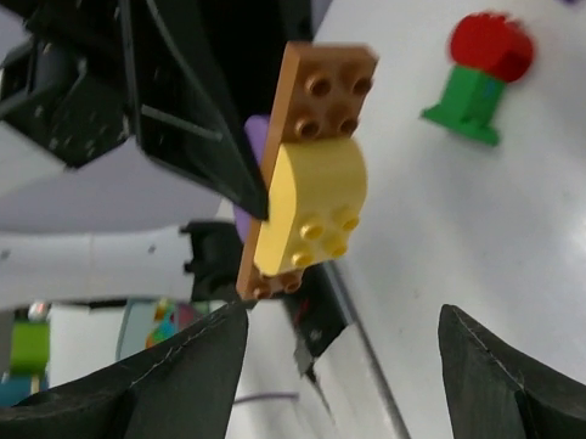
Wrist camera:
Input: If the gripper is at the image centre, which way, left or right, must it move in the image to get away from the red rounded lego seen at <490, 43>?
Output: left
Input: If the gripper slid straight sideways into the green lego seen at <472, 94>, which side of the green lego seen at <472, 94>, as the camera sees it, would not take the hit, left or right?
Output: right
